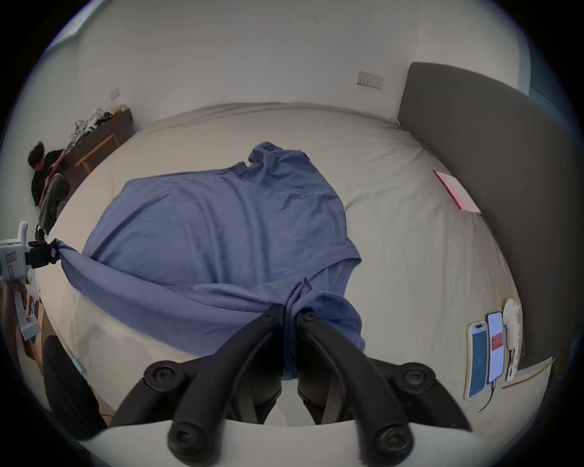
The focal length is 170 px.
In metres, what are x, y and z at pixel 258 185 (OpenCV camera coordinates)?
(-0.074, -0.107, 0.364)

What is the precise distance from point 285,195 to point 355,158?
0.281 metres

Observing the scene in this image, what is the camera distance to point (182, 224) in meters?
0.297

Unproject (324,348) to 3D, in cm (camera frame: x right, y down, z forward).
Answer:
(1.4, 5.0, 6.3)

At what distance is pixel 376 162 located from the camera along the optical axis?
471mm

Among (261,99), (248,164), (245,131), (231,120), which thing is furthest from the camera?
(261,99)

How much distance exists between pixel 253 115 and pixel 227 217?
2.377 ft

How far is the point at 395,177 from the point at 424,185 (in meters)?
0.112

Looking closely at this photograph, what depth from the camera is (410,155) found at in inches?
21.53

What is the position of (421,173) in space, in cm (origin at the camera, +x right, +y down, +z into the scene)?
(44.8, -21.0, 46.8)

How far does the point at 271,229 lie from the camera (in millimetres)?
297

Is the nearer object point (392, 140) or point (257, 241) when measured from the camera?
point (257, 241)

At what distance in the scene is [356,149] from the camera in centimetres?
51.7

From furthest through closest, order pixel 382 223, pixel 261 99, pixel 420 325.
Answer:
pixel 261 99, pixel 382 223, pixel 420 325

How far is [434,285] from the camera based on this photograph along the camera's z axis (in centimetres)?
23.4

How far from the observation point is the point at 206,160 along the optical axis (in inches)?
17.82

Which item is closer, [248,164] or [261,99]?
[248,164]

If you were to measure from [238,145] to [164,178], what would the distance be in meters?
0.259

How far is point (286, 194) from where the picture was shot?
1.155 ft

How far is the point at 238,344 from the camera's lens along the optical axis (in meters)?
0.064

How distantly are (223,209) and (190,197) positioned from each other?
4.10 inches

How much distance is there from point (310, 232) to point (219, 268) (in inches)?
6.40

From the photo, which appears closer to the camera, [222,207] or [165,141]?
[222,207]
